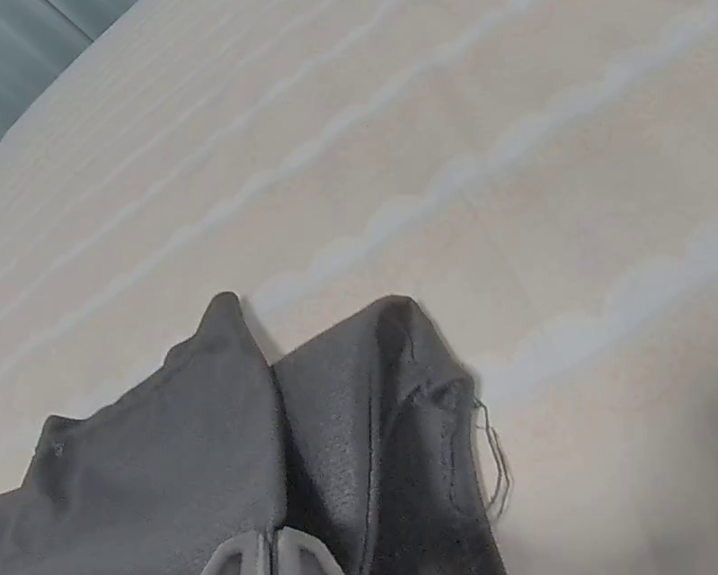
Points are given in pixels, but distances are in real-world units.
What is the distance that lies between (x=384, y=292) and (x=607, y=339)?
0.074 meters

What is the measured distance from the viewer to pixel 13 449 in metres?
0.233

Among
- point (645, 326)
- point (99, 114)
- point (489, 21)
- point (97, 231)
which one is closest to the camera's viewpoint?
point (645, 326)

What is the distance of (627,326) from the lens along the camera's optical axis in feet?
0.407

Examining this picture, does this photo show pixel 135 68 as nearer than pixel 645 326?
No

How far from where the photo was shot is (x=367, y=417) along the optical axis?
0.122m

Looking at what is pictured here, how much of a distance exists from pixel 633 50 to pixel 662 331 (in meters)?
0.118

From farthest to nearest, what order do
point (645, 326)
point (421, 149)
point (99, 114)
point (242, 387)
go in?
point (99, 114) → point (421, 149) → point (242, 387) → point (645, 326)

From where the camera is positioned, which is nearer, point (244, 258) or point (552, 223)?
point (552, 223)

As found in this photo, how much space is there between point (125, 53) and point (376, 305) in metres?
0.725

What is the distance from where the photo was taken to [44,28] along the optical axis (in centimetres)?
117.4

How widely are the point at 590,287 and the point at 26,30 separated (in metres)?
1.748

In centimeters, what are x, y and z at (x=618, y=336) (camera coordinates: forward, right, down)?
(12.4, 7.2, 1.3)

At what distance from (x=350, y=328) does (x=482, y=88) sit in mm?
128

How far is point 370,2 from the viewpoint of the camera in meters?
0.285

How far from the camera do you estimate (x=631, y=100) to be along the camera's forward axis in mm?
157

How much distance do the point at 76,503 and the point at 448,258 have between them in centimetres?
17.2

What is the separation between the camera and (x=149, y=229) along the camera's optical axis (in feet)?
0.908

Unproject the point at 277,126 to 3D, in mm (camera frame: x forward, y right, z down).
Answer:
(260, -45, -94)

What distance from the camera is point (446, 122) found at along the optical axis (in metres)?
0.196

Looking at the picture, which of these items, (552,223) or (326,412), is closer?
(326,412)

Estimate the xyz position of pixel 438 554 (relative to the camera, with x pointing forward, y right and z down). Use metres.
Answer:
(0.112, 0.023, 0.068)

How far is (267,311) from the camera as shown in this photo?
0.190 metres
